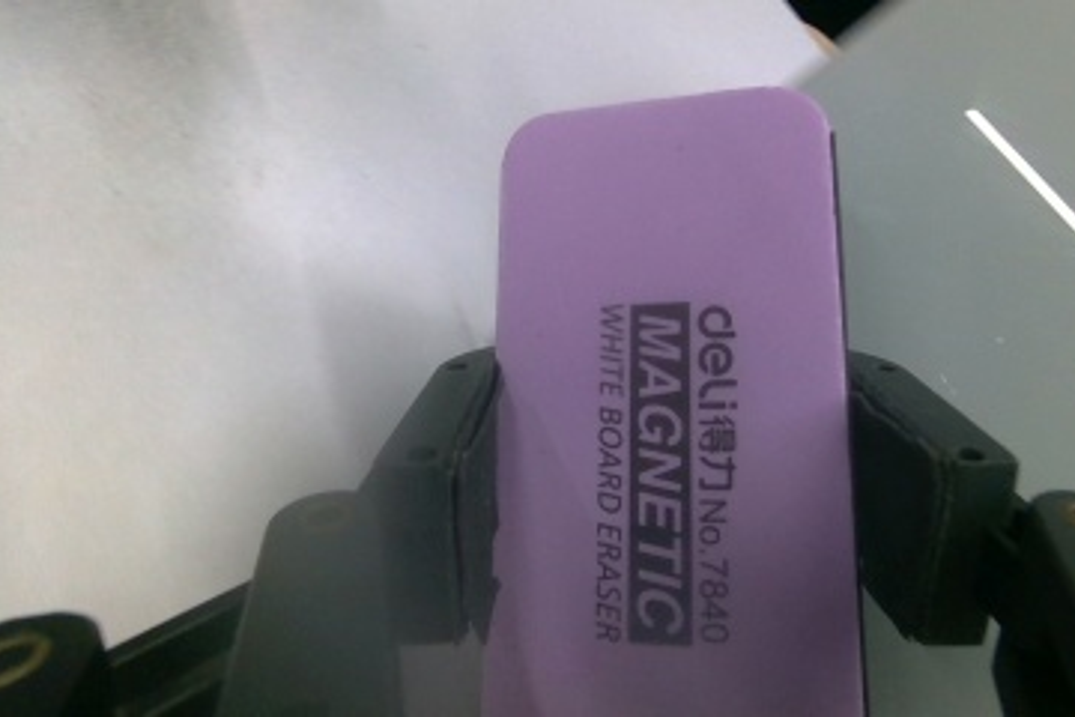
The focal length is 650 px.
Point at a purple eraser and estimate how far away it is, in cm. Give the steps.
Pixel: (679, 613)
Edges: (500, 403), (843, 403)
Size in pixels = 843 - 500 = 343 px
Actual size: about 4.3 cm
Distance = focal length * actual size / size in pixels = 650 * 4.3 / 343 = 8.1 cm
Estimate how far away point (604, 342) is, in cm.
8.3
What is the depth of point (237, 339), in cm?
13.1
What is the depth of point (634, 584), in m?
0.08
